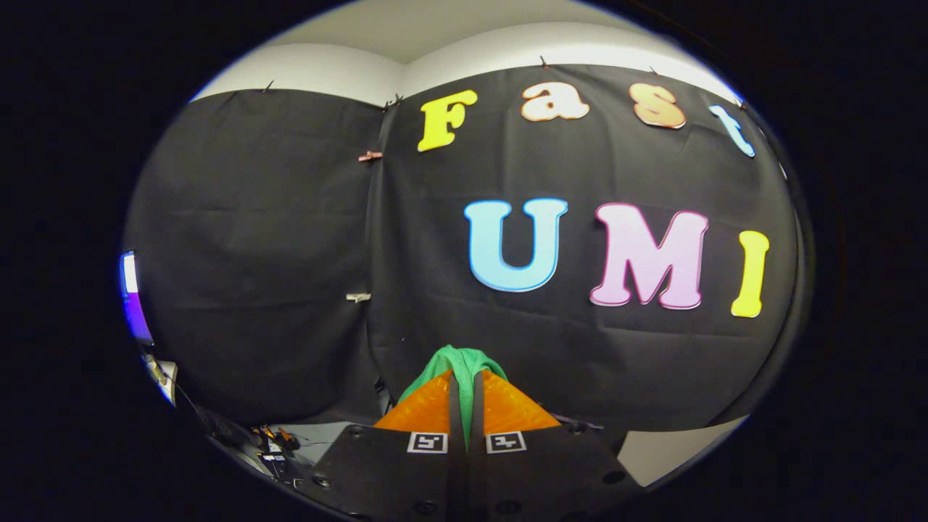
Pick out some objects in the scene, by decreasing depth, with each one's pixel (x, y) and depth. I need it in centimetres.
yellow letter F: [442, 112]; 81.2 cm
blue letter U: [488, 265]; 75.6 cm

